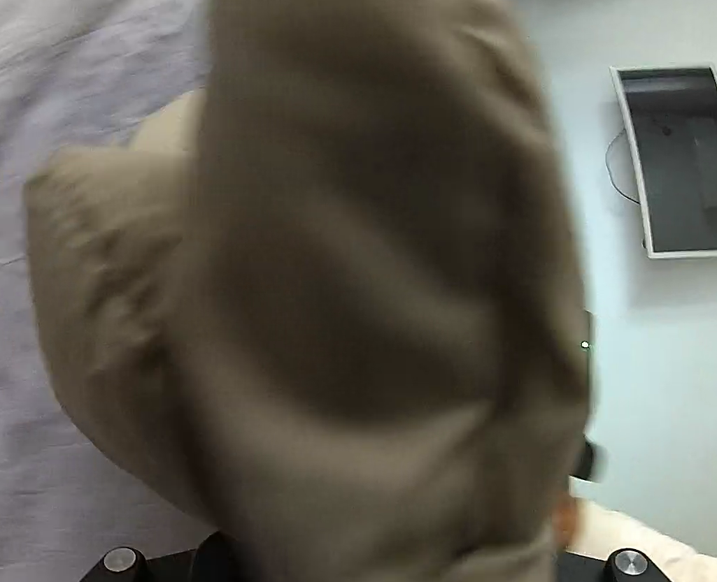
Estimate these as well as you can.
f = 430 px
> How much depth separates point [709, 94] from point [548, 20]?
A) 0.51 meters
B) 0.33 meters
B) 0.33 meters
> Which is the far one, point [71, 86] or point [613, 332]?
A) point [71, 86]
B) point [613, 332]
B) point [613, 332]
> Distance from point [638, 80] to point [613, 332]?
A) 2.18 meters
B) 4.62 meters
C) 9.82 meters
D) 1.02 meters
D) 1.02 meters
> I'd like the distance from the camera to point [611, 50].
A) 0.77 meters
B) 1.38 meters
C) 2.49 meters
B) 1.38 meters
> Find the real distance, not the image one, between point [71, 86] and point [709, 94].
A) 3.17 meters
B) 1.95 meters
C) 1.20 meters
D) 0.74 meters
B) 1.95 meters
